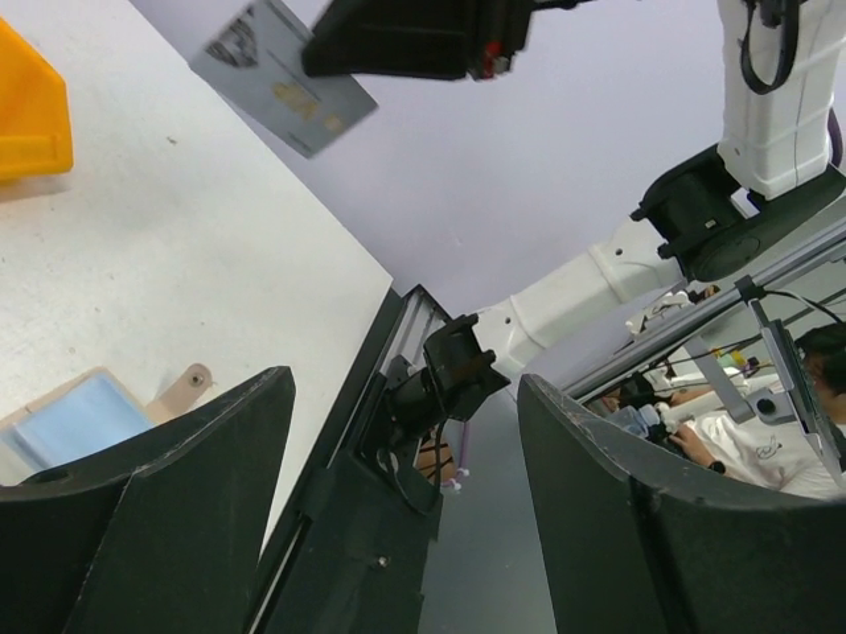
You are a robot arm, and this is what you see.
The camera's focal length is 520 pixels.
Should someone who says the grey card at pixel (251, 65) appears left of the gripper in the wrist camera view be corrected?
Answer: no
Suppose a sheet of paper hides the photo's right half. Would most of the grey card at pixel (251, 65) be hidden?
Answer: no
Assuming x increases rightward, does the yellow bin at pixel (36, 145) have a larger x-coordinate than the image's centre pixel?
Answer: no
